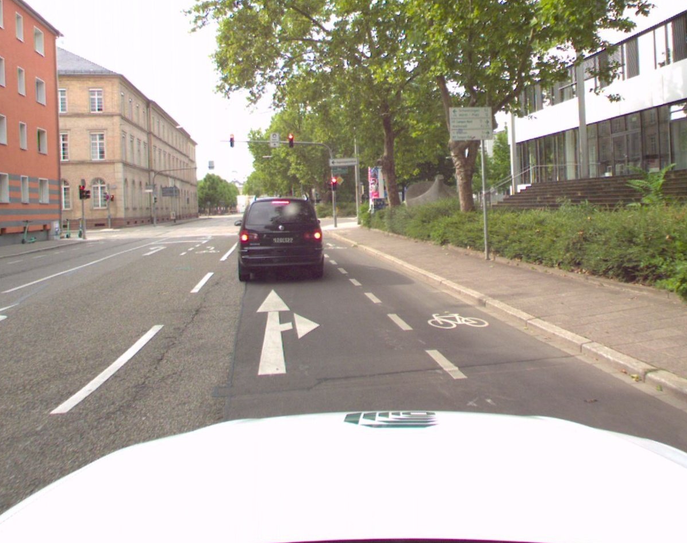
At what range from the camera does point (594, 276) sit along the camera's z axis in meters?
8.77

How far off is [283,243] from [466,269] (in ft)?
12.4

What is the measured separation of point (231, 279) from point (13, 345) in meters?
5.44

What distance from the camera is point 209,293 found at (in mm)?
10354

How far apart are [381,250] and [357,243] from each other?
147 inches

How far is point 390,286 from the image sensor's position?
10494 millimetres

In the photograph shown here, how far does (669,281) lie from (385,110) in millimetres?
20411

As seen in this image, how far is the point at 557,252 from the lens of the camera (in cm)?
1011

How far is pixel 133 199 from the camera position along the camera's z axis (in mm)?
54427

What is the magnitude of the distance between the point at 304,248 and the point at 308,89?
22327mm

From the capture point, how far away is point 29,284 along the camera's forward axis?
12855mm

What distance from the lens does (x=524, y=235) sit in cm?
1179

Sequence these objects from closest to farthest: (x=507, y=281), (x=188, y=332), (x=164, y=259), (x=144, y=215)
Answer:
1. (x=188, y=332)
2. (x=507, y=281)
3. (x=164, y=259)
4. (x=144, y=215)

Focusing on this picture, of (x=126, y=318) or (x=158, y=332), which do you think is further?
(x=126, y=318)

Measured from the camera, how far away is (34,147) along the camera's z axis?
30.8 meters

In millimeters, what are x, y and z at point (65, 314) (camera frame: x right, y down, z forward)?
(-4074, 585, 8716)

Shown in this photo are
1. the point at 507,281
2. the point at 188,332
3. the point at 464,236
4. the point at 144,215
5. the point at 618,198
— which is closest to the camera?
the point at 188,332

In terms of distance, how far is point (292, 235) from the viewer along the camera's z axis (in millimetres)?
11068

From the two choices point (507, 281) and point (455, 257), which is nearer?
point (507, 281)

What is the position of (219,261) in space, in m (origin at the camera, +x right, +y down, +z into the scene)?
(-3.40, -0.33, 15.96)

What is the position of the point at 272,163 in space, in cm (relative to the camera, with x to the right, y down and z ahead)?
(-986, -1511, 7790)

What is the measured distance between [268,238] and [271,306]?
7.73 ft

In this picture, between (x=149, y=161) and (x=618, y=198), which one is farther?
(x=149, y=161)
